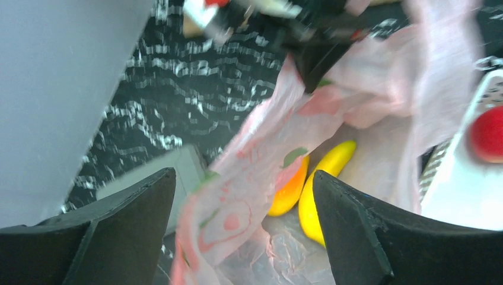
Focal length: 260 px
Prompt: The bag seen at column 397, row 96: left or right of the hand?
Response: Right

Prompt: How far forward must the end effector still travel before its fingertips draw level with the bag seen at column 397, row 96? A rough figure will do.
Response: 11 cm

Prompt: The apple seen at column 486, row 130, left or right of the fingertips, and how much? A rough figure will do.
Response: Right: 32 cm

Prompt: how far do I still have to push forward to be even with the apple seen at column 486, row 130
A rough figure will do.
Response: 14 cm

